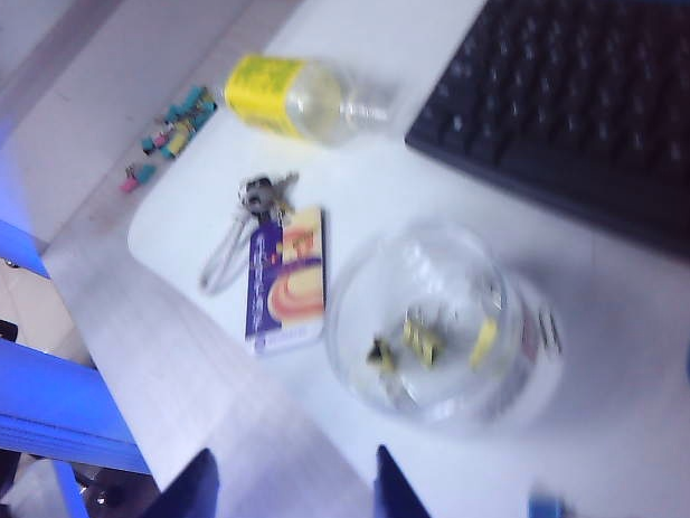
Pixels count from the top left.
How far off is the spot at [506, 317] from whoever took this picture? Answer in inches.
approx. 11.5 in
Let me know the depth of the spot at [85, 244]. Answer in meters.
approx. 0.680 m
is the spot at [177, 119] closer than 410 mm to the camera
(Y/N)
N
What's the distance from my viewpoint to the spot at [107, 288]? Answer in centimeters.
approx. 61.2 cm
